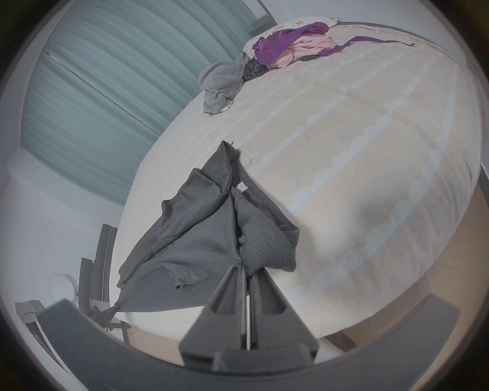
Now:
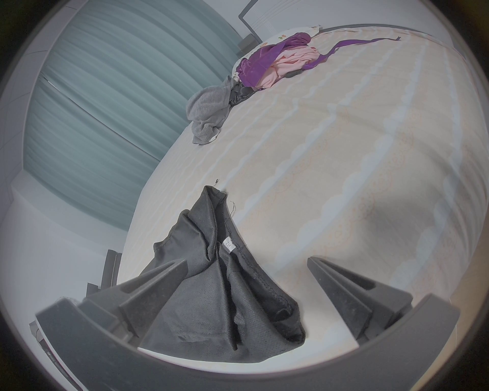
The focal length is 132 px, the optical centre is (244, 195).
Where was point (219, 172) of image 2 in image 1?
[234, 135]
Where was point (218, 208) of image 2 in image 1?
[232, 163]
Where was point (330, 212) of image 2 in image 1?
[339, 163]
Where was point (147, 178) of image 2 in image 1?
[145, 151]
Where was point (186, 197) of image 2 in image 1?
[196, 160]
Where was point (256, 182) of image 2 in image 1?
[273, 141]
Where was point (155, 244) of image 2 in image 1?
[163, 202]
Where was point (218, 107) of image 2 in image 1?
[232, 80]
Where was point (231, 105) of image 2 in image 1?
[244, 79]
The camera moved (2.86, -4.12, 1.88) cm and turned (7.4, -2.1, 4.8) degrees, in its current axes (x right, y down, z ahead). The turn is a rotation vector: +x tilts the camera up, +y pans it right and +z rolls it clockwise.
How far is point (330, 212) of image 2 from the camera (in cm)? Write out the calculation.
Same point in image 1: (339, 163)
Lens distortion: too large to triangulate
Estimated depth: about 9.9 cm
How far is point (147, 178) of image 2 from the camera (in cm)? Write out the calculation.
Same point in image 1: (145, 151)
Lens distortion: too large to triangulate
Estimated depth: about 152.6 cm
